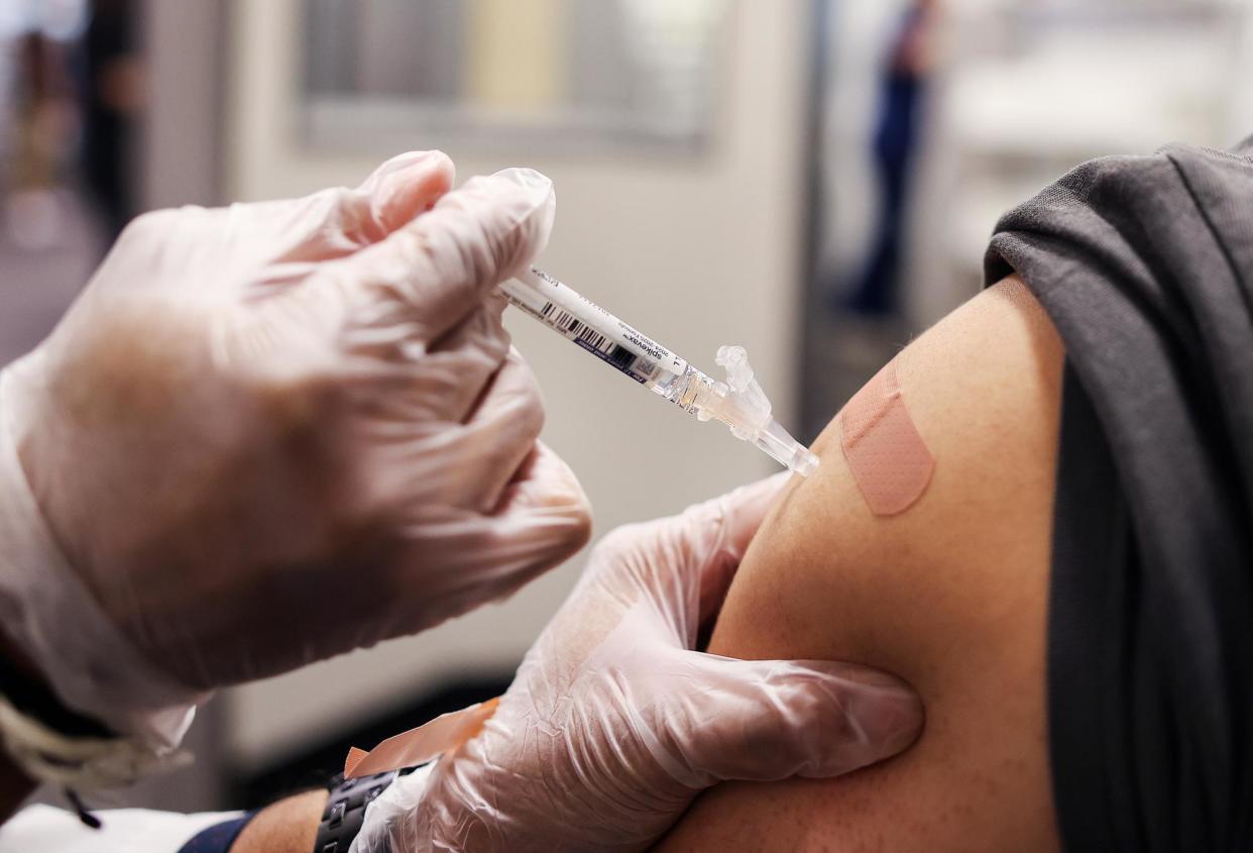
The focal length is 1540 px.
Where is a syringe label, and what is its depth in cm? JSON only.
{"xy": [598, 344], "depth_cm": 37.9}
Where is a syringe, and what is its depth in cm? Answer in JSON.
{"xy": [663, 365], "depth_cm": 38.0}
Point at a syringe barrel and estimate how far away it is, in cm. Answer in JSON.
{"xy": [593, 327], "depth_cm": 37.6}
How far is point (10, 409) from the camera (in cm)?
34.5
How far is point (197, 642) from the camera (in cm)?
33.3
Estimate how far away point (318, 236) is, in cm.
35.8
